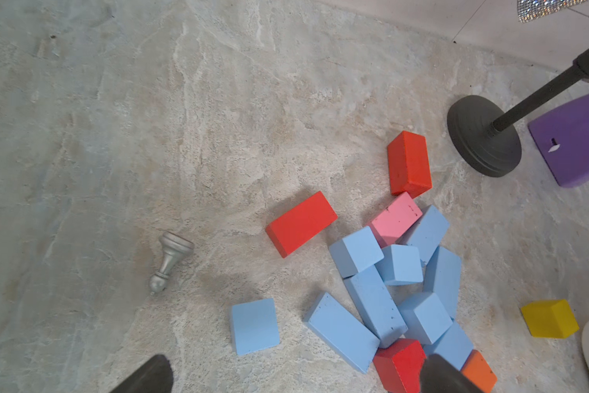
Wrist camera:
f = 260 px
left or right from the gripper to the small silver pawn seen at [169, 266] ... left
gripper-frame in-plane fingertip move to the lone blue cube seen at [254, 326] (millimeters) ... 28 left, 51 down
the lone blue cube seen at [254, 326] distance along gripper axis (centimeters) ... 6.0
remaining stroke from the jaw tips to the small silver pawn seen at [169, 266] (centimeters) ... 8.7
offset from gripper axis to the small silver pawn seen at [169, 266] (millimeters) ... 90 left, 26 down
